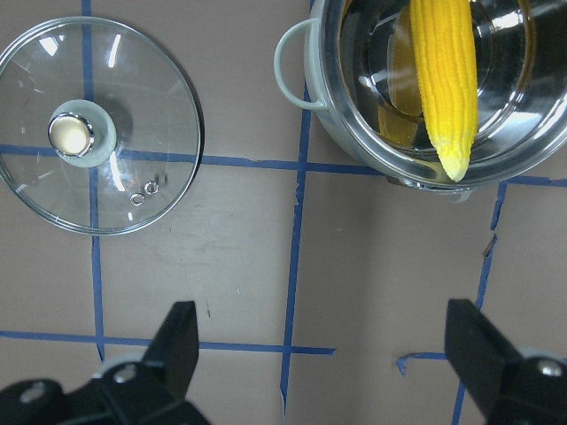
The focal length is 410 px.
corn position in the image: [442, 71]
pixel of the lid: [98, 124]
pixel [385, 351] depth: 533 mm.
